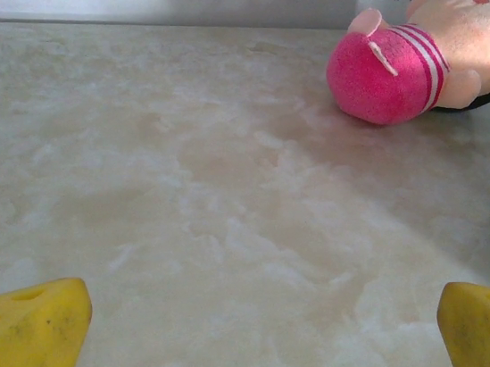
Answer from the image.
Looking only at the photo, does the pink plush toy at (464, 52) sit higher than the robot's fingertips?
yes
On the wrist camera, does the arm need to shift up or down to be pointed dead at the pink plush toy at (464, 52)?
up
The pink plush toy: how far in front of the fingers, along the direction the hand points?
8.5 inches
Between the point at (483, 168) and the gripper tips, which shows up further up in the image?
the point at (483, 168)
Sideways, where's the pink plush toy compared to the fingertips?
6.1 inches to the right
